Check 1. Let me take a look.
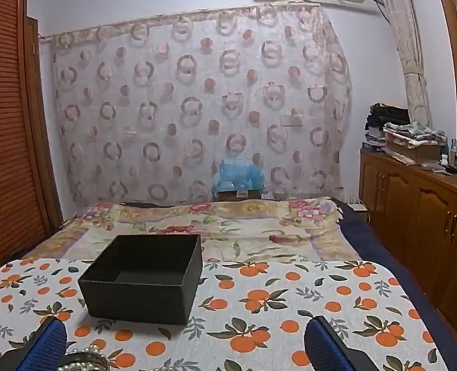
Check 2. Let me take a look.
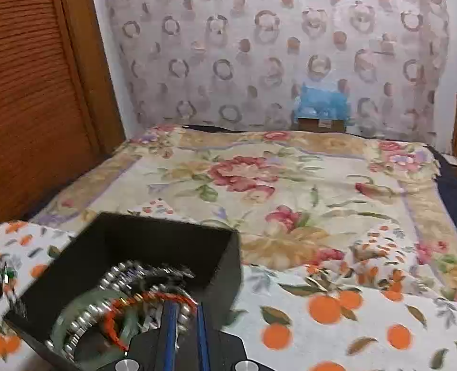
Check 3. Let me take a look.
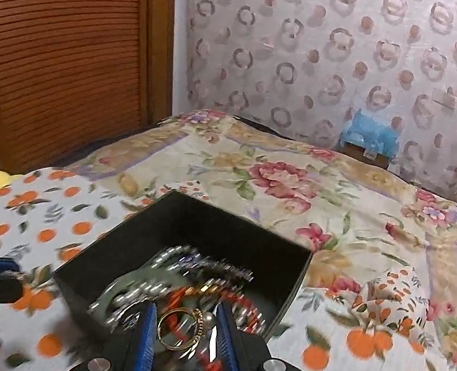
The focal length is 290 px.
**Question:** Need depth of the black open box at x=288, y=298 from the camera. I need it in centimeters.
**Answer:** 16

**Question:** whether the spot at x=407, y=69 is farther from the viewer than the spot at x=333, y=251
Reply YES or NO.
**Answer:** YES

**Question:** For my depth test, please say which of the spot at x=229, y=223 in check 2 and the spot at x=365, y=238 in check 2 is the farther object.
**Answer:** spot at x=229, y=223 in check 2

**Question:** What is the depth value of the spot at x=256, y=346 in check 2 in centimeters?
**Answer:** 18

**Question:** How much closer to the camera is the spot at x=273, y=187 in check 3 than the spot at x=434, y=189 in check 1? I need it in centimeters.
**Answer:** 28

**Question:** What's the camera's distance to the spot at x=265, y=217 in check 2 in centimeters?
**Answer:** 78

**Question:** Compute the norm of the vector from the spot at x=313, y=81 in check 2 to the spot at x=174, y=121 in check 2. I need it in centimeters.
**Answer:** 106

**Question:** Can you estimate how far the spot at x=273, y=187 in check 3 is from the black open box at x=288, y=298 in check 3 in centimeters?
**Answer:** 82

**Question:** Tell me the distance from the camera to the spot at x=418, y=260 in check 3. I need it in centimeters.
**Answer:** 73

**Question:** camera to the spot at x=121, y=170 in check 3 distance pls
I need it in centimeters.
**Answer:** 86

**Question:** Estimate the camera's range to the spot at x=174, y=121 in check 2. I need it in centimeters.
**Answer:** 219

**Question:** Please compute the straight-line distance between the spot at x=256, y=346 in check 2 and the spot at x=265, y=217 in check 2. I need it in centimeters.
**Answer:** 61

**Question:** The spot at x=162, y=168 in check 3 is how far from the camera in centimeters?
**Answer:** 95

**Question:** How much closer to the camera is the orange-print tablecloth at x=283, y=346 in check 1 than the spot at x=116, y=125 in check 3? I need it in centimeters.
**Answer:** 91

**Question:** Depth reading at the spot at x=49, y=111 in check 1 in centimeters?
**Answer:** 205

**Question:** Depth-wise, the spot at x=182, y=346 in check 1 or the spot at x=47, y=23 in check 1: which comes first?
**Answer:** spot at x=182, y=346 in check 1

